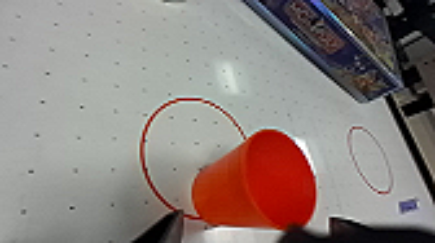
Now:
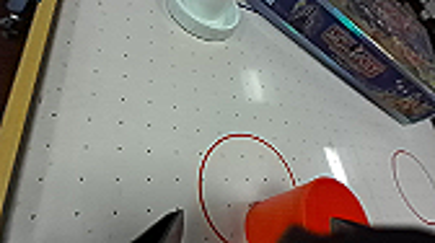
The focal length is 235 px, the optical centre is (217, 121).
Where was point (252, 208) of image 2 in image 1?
[201, 172]
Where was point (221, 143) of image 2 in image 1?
[169, 106]
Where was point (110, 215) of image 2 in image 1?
[23, 174]
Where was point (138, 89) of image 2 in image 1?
[72, 40]
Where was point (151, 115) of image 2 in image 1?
[87, 69]
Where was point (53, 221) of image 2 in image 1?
out of view
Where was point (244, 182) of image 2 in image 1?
[193, 146]
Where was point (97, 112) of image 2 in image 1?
[16, 60]
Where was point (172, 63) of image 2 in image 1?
[116, 18]
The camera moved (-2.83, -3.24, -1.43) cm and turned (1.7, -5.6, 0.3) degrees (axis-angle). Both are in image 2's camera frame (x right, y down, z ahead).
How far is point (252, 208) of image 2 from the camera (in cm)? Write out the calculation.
In image 1: (201, 172)
Lens distortion: small
With the camera's turn undone = (201, 172) rotated by (-1.7, 5.6, -0.3) degrees = (224, 179)
Disparity in y = 179 - 208 = -29 px
Pixels from centre = 179 - 121 = 58 px
Depth = (focal length * move down - pixels from centre * move ahead) / disparity = (235 * (-3.24) - 58 * (-1.43)) / (-29) = (-761.4 - (-82.94)) / (-29) = -678.46 / (-29) = 23.4 cm
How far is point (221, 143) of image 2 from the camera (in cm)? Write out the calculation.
In image 1: (169, 106)
Lens distortion: small
With the camera's turn undone = (169, 106) rotated by (-1.7, 5.6, -0.3) degrees = (193, 113)
Disparity in y = 113 - 143 = -30 px
Pixels from centre = 113 - 121 = -8 px
Depth = (focal length * move down - pixels from centre * move ahead) / disparity = (235 * (-3.24) - (-8) * (-1.43)) / (-30) = (-761.4 - 11.44) / (-30) = -772.84 / (-30) = 25.8 cm
